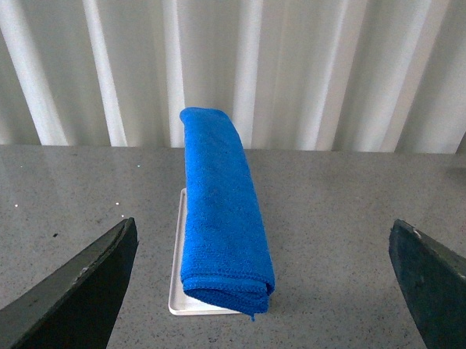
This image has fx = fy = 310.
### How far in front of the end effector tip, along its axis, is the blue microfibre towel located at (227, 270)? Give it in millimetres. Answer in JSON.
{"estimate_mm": 116}

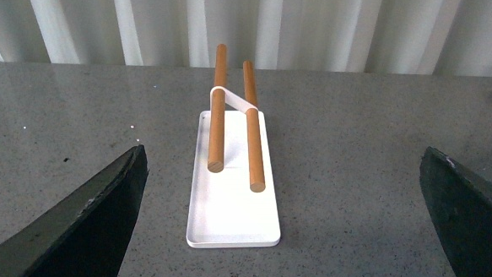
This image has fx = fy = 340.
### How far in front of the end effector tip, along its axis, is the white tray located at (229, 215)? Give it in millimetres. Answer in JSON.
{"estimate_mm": 196}

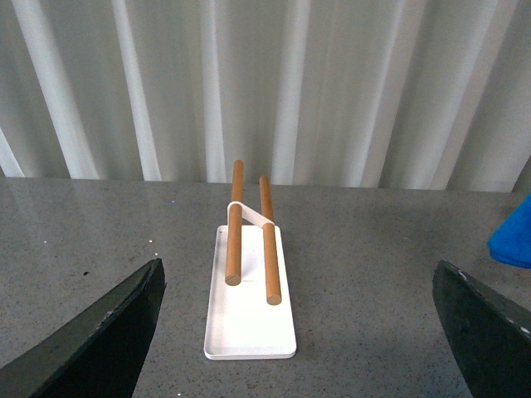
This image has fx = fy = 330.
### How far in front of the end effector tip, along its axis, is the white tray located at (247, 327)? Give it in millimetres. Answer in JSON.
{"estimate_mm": 197}

